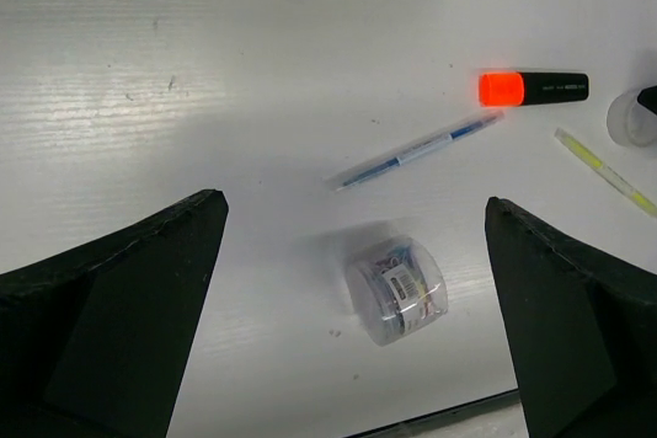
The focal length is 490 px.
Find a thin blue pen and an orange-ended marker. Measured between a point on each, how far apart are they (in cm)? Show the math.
Thin blue pen: pixel (430, 145), depth ≈ 37.6 cm
Orange-ended marker: pixel (507, 87), depth ≈ 38.2 cm
Difference in the image plane ≈ 7.7 cm
Depth difference = 38.2 - 37.6 = 0.6 cm
Straight-line distance = √(difference in the image plane² + depth difference²) = √(7.7² + 0.6²) = 7.7 cm
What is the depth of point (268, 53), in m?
0.334
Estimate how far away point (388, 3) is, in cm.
36.2
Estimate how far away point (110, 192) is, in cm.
30.4
